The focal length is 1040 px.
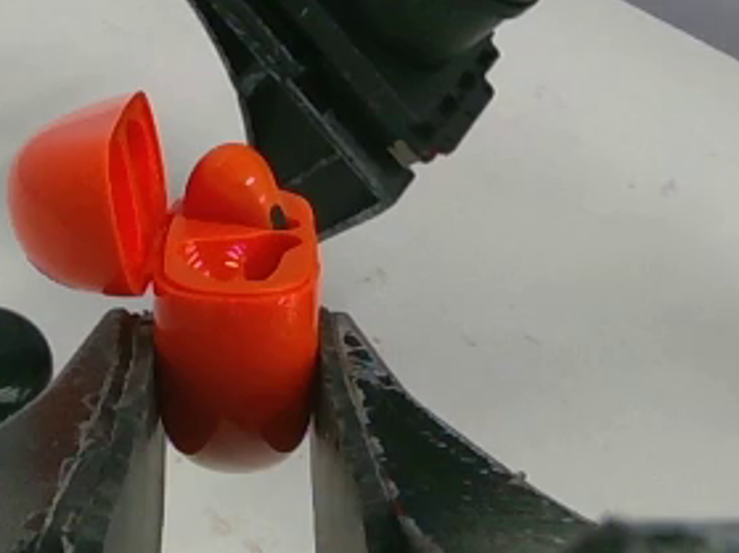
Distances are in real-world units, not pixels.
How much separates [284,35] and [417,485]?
253 mm

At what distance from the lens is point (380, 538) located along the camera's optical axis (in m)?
0.07

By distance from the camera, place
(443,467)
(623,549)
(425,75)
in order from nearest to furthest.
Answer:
(623,549)
(443,467)
(425,75)

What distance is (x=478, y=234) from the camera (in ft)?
1.66

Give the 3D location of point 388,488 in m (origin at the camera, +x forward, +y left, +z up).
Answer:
(0.085, -0.001, -0.017)

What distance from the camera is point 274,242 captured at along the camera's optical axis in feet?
0.43

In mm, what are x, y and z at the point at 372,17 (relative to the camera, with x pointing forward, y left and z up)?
(311, 0, 78)

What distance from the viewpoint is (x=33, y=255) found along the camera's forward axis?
0.12 meters

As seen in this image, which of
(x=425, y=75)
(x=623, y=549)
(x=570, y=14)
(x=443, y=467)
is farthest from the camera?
(x=570, y=14)

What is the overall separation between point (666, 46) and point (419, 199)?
0.30m

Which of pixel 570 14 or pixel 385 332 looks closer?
pixel 385 332

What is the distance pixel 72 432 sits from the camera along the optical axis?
0.10 metres

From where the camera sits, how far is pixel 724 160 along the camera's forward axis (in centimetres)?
62.8

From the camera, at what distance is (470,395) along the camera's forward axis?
16.75 inches

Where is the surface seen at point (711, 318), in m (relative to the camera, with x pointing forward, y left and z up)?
(0.511, -0.158, -0.019)

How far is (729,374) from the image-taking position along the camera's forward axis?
0.49m

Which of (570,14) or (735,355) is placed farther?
(570,14)

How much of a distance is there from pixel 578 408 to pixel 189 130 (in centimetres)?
21.9

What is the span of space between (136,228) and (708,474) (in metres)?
0.36

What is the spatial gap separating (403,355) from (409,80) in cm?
14.0

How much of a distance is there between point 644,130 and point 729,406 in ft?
0.69

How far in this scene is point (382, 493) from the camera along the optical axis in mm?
84
